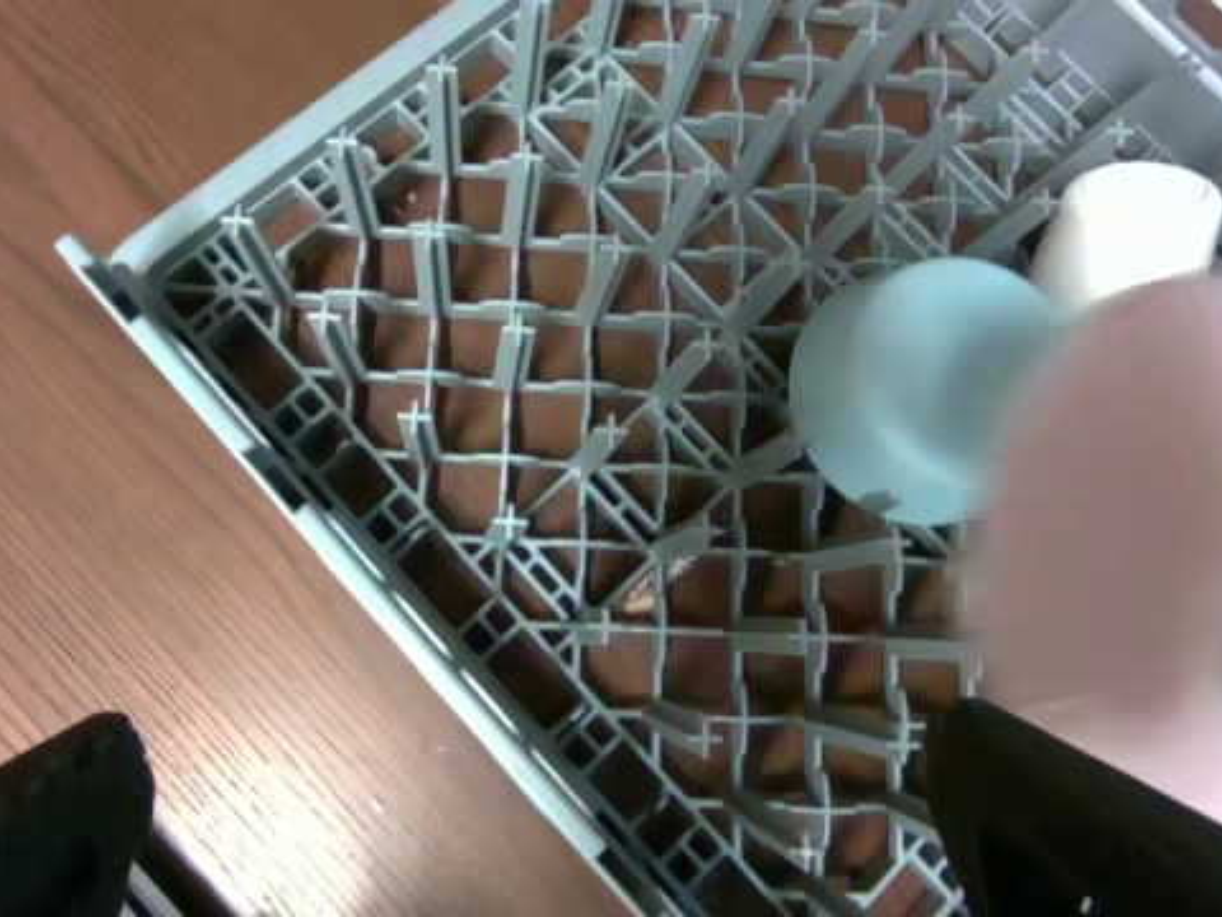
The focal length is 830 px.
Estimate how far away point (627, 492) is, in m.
0.396
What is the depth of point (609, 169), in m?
0.424
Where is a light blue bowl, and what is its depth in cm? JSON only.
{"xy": [922, 342], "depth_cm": 32.9}
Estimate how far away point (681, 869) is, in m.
0.361
